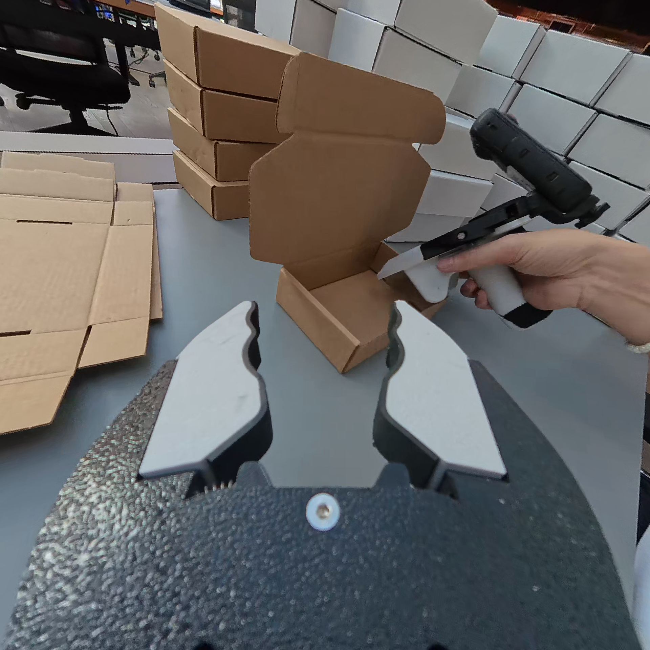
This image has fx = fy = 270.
Which is at less depth: the point at (76, 476) or the grey table at pixel (211, 267)?
The point at (76, 476).
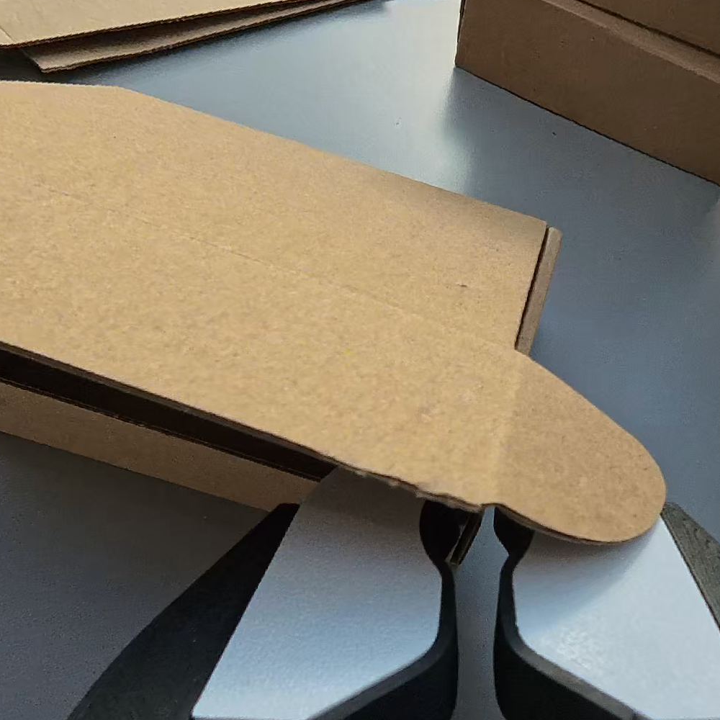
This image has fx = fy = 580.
Which is at less depth: the brown cardboard box at pixel (47, 411) or the point at (572, 719)?
The point at (572, 719).
